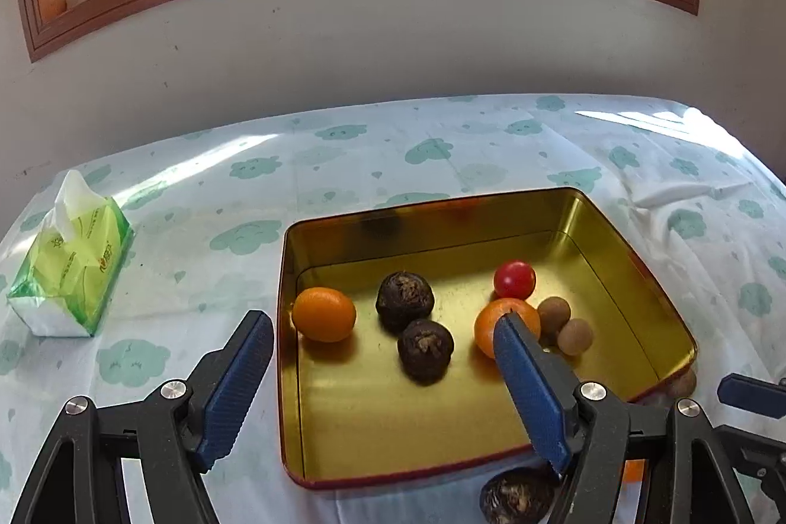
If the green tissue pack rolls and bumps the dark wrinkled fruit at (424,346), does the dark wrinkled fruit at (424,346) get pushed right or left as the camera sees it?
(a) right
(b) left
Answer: a
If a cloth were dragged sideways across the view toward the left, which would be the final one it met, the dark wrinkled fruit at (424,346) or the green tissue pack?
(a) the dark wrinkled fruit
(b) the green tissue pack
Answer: b
